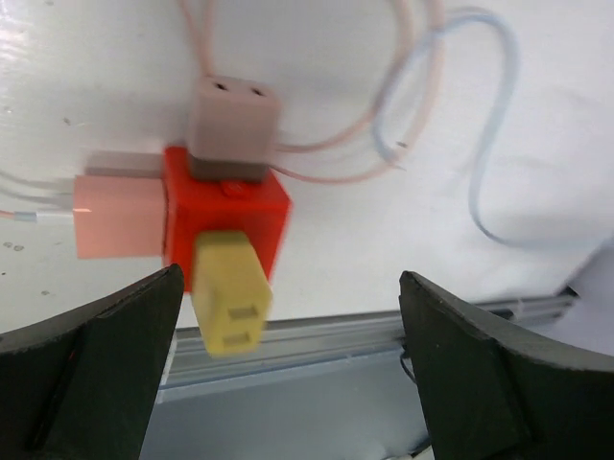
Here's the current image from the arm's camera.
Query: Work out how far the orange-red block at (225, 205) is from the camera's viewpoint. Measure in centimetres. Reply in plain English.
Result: About 17.8 cm from the camera.
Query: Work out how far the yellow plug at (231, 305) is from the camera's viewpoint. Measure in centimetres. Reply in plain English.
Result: About 15.6 cm from the camera.
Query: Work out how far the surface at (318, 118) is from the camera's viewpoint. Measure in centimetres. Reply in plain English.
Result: About 23.7 cm from the camera.
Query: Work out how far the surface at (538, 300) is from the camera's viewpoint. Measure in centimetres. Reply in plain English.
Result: About 59.8 cm from the camera.
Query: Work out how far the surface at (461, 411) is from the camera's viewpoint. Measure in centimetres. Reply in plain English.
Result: About 9.0 cm from the camera.
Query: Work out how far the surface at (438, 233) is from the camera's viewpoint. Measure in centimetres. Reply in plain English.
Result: About 37.0 cm from the camera.
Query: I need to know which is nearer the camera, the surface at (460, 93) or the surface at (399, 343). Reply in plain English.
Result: It looks like the surface at (460, 93) is nearer.
